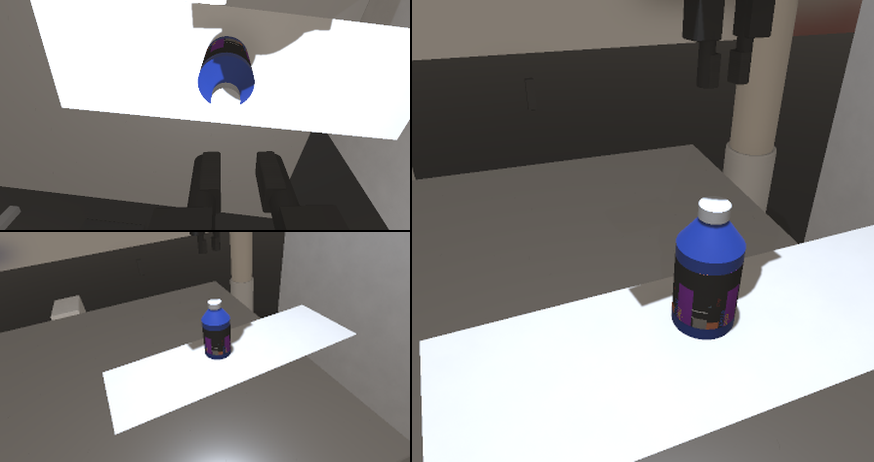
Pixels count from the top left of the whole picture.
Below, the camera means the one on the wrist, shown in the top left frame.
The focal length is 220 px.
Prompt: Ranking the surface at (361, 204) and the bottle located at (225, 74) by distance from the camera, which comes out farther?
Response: That would be the surface at (361, 204).

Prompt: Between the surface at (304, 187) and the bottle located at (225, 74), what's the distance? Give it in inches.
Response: Roughly 62.3 in in a straight line.

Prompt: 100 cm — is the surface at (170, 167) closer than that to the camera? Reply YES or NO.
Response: YES

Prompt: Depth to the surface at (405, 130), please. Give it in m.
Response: I'd say 0.538 m.

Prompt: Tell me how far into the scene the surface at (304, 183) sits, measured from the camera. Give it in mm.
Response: Looks like 1518 mm.

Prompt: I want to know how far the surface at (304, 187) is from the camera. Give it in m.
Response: Roughly 1.539 m from the viewpoint.

